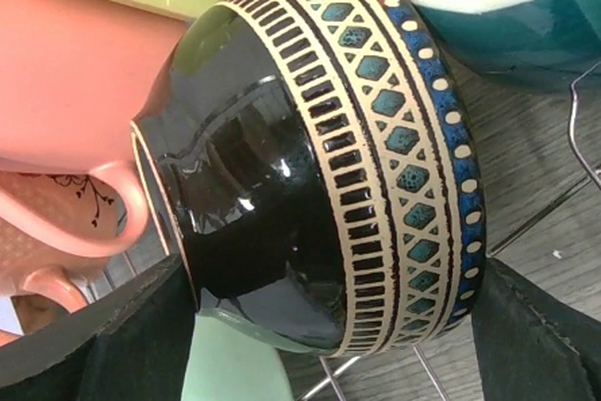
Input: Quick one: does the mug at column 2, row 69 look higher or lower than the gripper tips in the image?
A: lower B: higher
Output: B
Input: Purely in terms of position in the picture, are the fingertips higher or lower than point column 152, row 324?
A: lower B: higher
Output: B
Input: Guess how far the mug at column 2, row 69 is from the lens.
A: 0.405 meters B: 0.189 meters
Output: B
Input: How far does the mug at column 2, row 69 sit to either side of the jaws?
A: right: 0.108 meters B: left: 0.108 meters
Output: B
